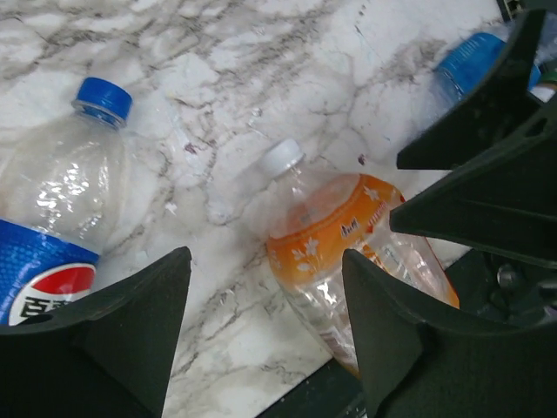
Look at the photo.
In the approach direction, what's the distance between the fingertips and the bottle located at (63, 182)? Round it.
Approximately 0.08 meters.
